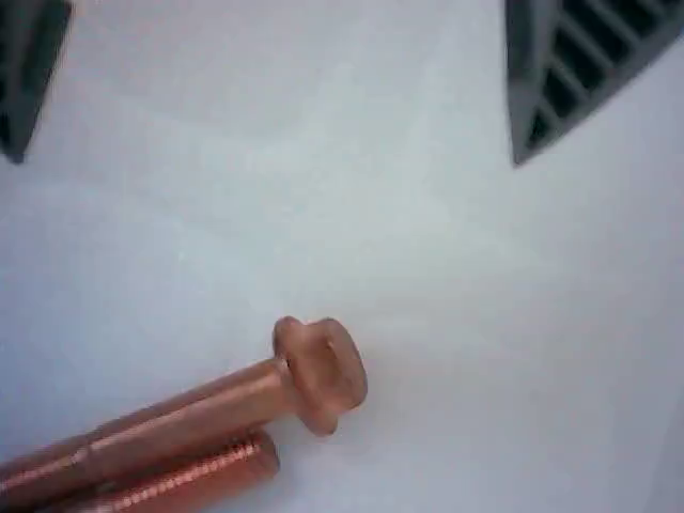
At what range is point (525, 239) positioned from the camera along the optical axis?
0.589ft

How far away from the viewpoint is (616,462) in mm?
175

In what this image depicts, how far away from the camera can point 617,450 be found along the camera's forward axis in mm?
175

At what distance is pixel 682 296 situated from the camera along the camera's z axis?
0.579ft

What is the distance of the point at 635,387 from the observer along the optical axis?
177 mm

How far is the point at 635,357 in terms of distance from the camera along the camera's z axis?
178mm

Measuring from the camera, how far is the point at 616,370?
0.585 feet

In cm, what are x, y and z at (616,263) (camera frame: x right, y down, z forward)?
(10.1, 0.3, 17.9)

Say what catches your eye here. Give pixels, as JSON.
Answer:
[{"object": "headed bolt", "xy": [214, 413]}]

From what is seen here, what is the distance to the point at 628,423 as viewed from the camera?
176 mm
